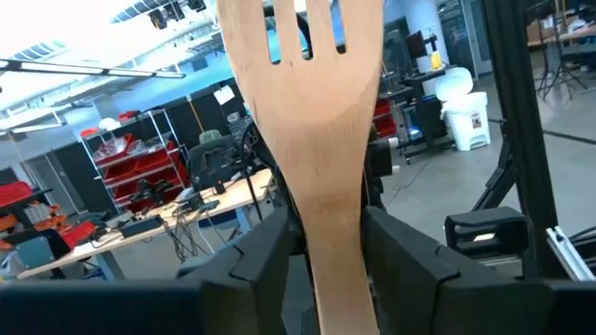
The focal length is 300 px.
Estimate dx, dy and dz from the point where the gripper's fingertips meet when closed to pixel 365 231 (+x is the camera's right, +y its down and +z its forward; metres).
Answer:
(0.012, 0.002, -0.007)

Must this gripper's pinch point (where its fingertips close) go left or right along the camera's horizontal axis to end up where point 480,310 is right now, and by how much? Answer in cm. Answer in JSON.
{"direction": "right", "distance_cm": 1.9}

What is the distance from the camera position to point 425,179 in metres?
3.348

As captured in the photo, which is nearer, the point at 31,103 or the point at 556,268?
the point at 556,268

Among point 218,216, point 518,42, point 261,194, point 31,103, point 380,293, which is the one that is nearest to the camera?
point 380,293

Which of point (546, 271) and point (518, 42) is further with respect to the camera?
point (546, 271)

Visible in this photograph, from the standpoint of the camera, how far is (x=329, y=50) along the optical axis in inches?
3.74

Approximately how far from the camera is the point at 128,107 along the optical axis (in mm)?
4636

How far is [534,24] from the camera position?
15.023 feet

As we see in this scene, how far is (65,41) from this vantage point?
406.3 cm

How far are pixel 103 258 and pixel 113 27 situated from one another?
11.918 ft

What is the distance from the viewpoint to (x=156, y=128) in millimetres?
4509

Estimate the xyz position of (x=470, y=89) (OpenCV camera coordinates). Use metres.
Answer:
(2.086, -0.989, 3.667)

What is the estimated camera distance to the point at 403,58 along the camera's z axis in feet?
14.104

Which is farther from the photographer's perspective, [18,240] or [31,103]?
[31,103]

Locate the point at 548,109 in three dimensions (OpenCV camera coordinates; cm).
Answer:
(323.0, -79.5, 387.6)

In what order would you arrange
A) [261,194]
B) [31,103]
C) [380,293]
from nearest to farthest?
1. [380,293]
2. [261,194]
3. [31,103]

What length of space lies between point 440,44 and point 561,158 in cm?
218.5

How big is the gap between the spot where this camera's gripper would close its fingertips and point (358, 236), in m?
0.016

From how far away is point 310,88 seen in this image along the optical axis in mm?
96

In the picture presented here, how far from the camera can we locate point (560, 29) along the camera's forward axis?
14.399 ft

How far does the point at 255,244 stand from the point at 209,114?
489.5cm

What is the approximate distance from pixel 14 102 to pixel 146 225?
3804 mm

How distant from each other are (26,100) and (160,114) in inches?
70.40

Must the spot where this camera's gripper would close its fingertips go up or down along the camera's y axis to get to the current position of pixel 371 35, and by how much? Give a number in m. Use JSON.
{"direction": "up", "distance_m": 0.062}

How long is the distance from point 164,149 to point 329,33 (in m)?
4.865

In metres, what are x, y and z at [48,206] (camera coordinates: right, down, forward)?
(-2.088, 0.296, 2.474)
